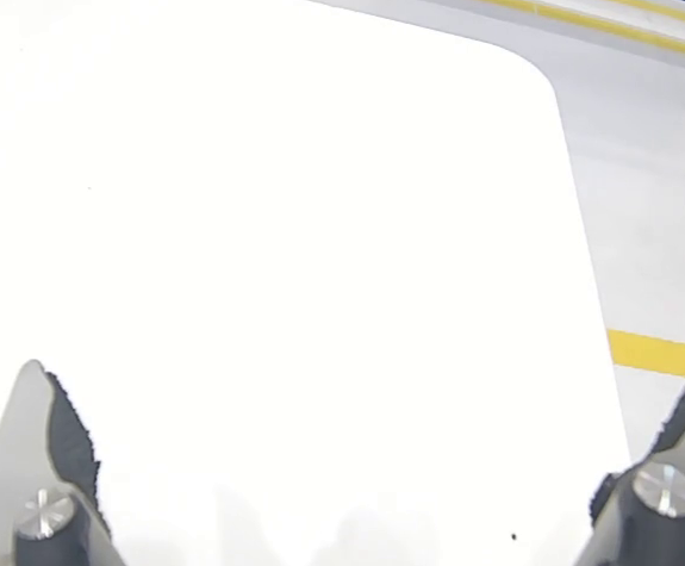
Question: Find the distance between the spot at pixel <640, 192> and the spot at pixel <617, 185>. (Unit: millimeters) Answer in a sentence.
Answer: It comes to 66 mm.

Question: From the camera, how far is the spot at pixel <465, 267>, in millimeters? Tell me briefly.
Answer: About 300 mm from the camera.

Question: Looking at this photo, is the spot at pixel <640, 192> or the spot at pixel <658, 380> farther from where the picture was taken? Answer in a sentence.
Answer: The spot at pixel <640, 192> is the farther one.

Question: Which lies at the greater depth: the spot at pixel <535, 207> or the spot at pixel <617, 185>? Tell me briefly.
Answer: The spot at pixel <617, 185>, I'd say.

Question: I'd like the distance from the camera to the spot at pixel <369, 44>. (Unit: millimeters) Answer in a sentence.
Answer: It's 416 mm away.

